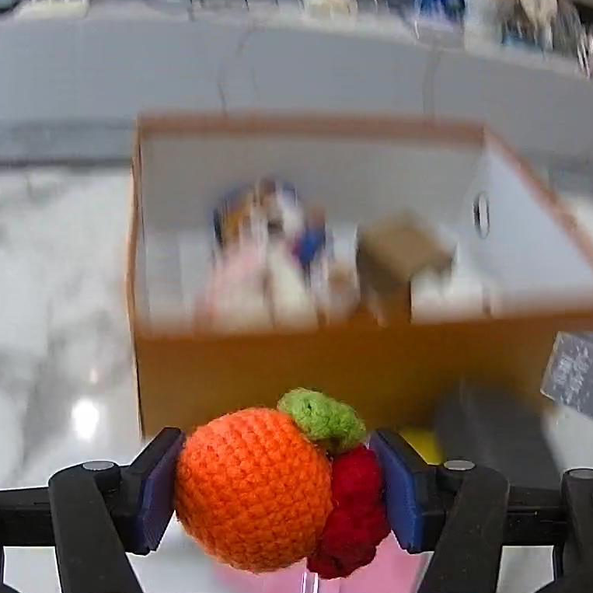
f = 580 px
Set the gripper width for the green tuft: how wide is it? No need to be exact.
11 mm
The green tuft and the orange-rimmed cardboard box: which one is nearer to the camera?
the green tuft
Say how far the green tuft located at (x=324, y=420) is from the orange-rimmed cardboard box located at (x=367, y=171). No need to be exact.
367 mm
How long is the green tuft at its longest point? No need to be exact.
19 mm
